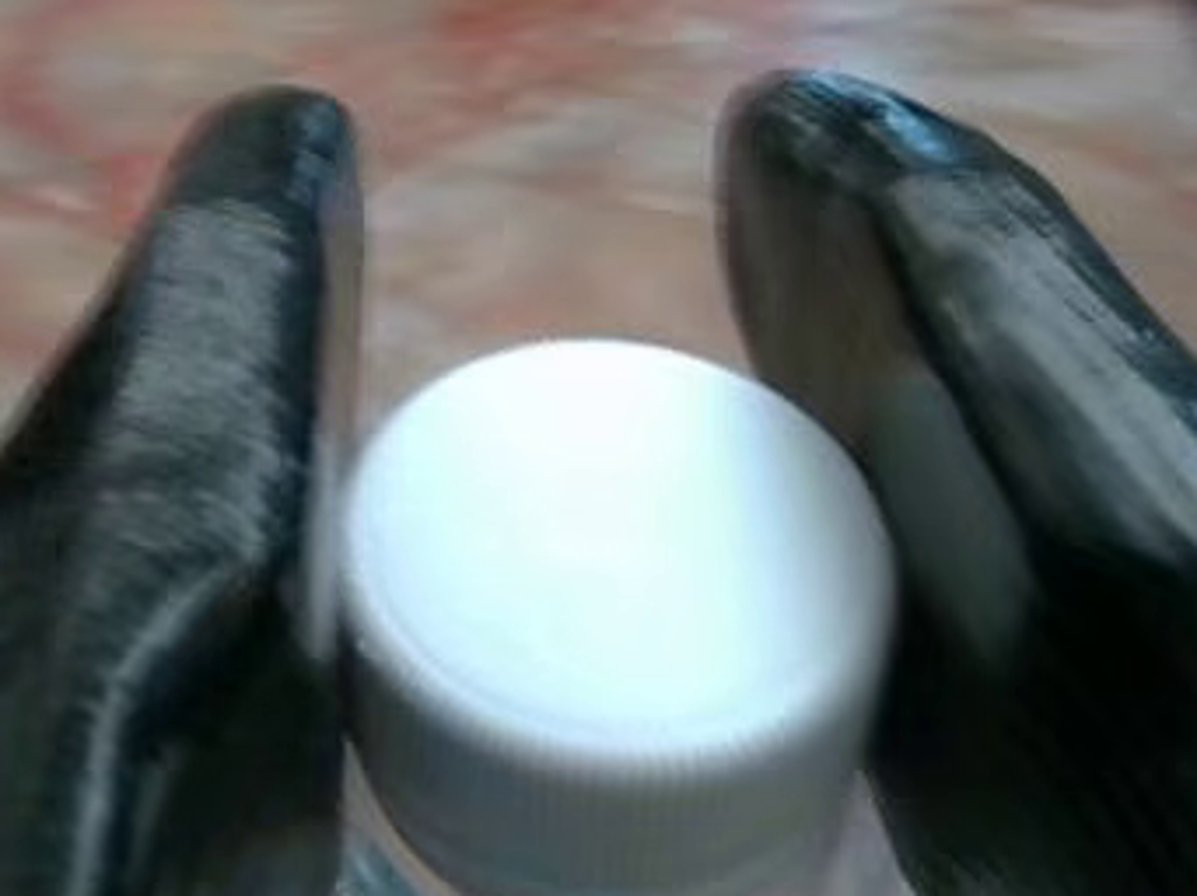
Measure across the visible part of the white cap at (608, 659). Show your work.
True size ≈ 2.3 cm
Endpoints: (351, 659), (883, 659)
Size in pixels = 883 - 351 = 532 px
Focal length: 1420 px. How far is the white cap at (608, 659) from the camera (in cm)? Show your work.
Distance from the camera = focal length * true size / size in pixels = 1420 * 2.3 / 532 = 6.1 cm
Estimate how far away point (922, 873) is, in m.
0.066
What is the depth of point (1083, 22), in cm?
51.8
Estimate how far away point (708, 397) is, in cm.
7.2
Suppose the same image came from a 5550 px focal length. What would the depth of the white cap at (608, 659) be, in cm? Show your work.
Distance from the camera = focal length * true size / size in pixels = 5550 * 2.3 / 532 = 24.0 cm
